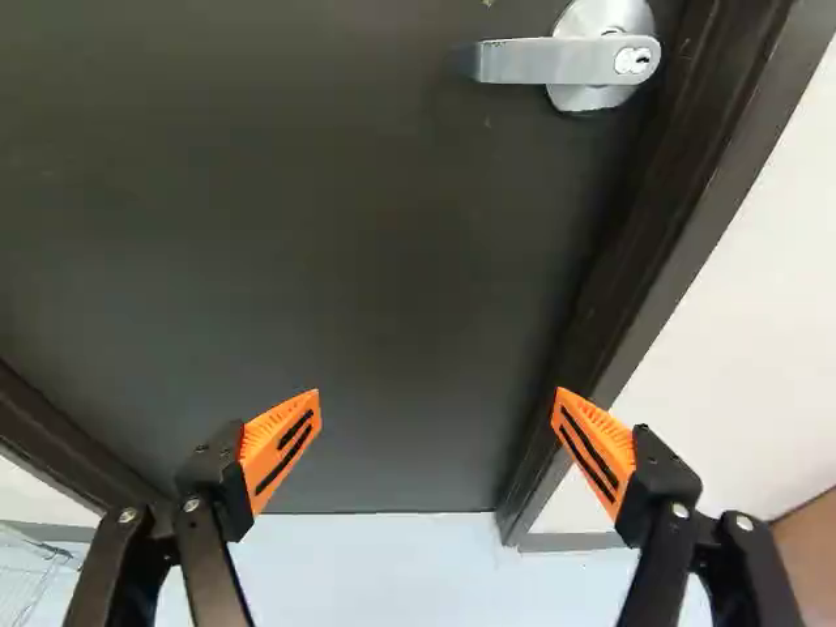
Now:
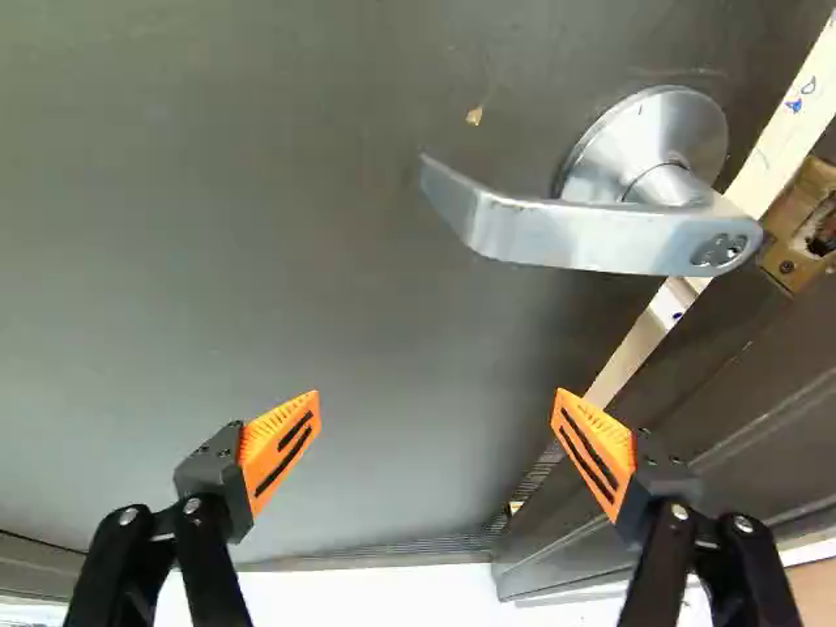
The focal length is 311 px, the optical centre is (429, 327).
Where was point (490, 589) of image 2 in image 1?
[495, 538]
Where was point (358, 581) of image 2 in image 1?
[369, 527]
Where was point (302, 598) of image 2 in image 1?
[315, 541]
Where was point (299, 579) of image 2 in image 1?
[313, 524]
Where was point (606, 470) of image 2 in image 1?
on the gripper
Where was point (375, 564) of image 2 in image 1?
[385, 512]
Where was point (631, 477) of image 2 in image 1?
on the gripper
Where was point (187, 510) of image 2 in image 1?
on the gripper
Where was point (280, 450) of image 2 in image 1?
on the gripper
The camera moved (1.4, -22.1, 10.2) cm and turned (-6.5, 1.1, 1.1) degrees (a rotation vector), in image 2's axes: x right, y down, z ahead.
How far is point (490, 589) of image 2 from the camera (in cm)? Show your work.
In image 1: (495, 538)
Lens distortion: small
Corrected for the turn = (495, 538) rotated by (6.5, -1.1, -1.1) degrees = (488, 488)
Disparity in y = 488 − 589 = -101 px
Pixels from centre = 488 − 327 = 161 px
Depth = (focal length × move down − pixels from centre × move ahead) ÷ disparity = (311 × (-22.1) − 161 × 10.2) ÷ (-101) = (-6873.1 − 1642.2) ÷ (-101) = -8515.3 ÷ (-101) = 84.3 cm
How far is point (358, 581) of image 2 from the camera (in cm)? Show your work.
In image 1: (369, 527)
Lens distortion: small
Corrected for the turn = (369, 527) rotated by (6.5, -1.1, -1.1) degrees = (370, 482)
Disparity in y = 482 − 581 = -99 px
Pixels from centre = 482 − 327 = 155 px
Depth = (focal length × move down − pixels from centre × move ahead) ÷ disparity = (311 × (-22.1) − 155 × 10.2) ÷ (-99) = (-6873.1 − 1581) ÷ (-99) = -8454.1 ÷ (-99) = 85.4 cm
